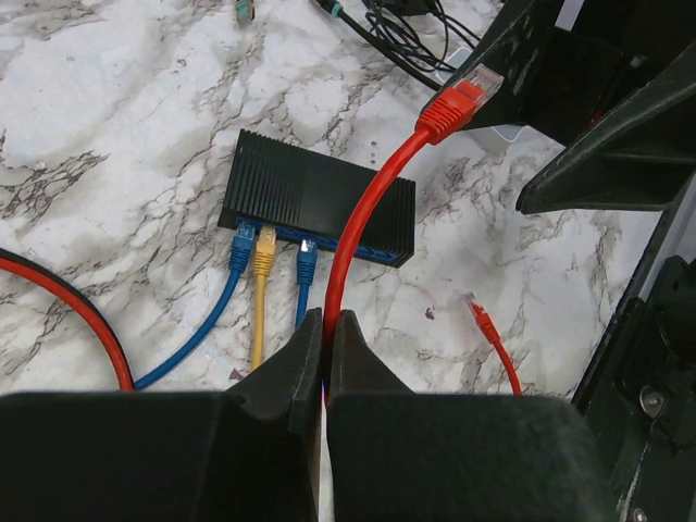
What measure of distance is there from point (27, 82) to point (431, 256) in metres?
0.314

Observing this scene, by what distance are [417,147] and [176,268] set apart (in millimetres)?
190

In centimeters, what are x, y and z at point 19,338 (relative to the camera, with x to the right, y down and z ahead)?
(-18.3, 4.0, 23.1)

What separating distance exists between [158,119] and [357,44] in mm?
210

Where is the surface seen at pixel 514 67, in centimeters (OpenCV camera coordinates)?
(8.3, -10.1, 21.6)

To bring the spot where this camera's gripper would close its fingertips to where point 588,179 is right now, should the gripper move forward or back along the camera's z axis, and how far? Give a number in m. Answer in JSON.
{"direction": "forward", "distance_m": 0.023}

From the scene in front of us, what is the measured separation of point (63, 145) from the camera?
276 millimetres

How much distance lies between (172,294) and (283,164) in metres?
0.115

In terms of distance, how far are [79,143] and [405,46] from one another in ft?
0.937

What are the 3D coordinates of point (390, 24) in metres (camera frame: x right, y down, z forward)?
(0.040, -0.248, 0.434)

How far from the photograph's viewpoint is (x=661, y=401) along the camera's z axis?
38.0cm

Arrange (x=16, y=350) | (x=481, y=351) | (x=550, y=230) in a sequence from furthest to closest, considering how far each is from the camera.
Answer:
(x=550, y=230), (x=481, y=351), (x=16, y=350)

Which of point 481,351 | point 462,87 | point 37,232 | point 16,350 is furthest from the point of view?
point 481,351

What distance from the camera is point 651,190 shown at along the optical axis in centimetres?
18.9

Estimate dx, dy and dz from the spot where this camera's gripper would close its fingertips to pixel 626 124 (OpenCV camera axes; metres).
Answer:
(0.109, -0.072, 0.008)

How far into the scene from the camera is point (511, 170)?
1.411ft

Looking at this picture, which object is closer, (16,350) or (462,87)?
(462,87)

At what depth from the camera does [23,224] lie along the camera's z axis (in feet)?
0.826

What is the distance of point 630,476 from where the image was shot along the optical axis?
1.144 ft

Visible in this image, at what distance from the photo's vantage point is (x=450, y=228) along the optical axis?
14.70 inches

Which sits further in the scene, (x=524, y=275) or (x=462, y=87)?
(x=524, y=275)

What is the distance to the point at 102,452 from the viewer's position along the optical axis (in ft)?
0.104

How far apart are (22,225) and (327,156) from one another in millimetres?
199

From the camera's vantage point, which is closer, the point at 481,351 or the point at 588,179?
the point at 588,179

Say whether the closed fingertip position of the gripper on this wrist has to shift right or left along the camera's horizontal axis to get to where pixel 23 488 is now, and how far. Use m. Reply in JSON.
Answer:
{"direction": "left", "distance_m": 0.017}

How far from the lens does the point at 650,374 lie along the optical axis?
1.271 ft

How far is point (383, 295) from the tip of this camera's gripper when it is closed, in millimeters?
179
